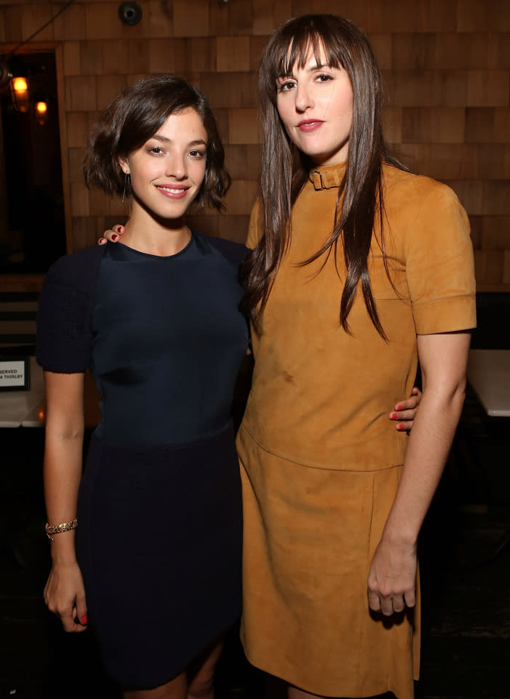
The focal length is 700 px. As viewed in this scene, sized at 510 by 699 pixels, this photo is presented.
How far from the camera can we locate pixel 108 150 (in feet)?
5.16

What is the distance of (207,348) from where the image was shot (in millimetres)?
1539

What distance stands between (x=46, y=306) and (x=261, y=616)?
2.84 ft

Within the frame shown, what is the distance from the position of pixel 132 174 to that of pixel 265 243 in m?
0.33

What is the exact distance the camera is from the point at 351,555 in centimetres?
150

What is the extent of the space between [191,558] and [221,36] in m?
4.03

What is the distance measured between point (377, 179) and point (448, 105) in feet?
12.0

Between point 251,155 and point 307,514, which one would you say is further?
point 251,155

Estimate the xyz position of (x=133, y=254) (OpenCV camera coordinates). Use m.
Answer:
(-0.27, -0.21, 1.54)

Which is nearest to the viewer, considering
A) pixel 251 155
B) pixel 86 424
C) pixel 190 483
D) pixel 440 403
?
pixel 440 403

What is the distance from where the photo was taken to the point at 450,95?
15.3 feet

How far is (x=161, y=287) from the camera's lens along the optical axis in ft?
4.97

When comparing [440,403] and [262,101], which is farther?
[262,101]

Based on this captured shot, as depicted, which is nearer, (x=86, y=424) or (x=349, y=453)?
(x=349, y=453)

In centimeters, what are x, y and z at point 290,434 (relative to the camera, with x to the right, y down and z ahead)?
(8, 18, 150)

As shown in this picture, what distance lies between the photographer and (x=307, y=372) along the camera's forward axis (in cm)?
145

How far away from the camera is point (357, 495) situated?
1.47 metres

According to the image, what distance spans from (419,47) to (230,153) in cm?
142

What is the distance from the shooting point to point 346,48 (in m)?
1.37

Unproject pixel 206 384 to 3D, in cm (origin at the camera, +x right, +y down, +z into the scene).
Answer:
(-11, 8, 155)

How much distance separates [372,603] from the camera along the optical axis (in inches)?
57.9

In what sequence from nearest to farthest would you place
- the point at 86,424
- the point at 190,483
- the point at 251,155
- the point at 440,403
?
the point at 440,403, the point at 190,483, the point at 86,424, the point at 251,155

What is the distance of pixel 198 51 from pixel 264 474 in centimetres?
392
